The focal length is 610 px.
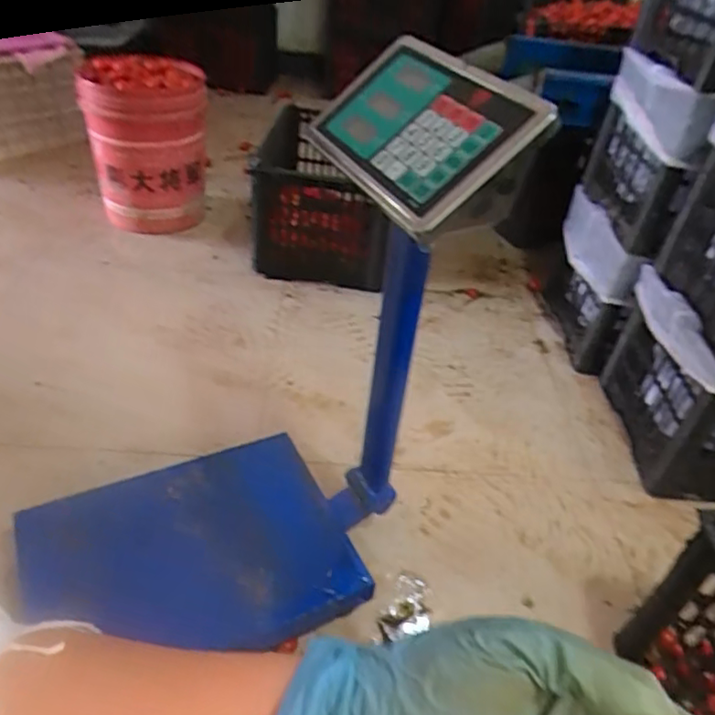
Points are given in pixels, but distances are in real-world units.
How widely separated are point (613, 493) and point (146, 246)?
4.107 feet

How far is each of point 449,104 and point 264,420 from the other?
715mm

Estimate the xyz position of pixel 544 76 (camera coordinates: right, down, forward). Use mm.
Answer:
(412, -620, 1337)

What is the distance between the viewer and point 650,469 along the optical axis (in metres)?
1.10

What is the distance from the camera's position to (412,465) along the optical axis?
1.06 metres

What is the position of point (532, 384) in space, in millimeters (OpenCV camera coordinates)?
(368, 57, 1275)

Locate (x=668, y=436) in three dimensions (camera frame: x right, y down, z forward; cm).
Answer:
(56.6, 14.4, 110.3)

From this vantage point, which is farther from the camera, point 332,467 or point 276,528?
point 332,467

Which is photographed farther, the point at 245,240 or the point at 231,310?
the point at 245,240

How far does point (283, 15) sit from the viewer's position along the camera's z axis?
2.37 metres

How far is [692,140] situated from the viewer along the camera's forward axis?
1061 mm

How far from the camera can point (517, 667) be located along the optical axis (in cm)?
21.6

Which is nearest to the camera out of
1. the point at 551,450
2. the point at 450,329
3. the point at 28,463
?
the point at 28,463

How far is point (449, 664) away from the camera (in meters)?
0.22

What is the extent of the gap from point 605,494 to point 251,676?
3.136ft

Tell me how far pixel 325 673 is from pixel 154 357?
3.625 ft

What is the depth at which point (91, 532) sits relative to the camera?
81.0 centimetres

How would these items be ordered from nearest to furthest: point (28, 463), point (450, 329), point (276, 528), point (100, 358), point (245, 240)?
point (276, 528) → point (28, 463) → point (100, 358) → point (450, 329) → point (245, 240)

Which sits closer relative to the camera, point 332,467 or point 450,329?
point 332,467

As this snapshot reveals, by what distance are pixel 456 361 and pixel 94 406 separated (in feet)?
2.38

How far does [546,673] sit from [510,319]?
1.30 m

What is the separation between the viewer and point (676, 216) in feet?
3.67

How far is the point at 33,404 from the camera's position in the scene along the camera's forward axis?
1.11m
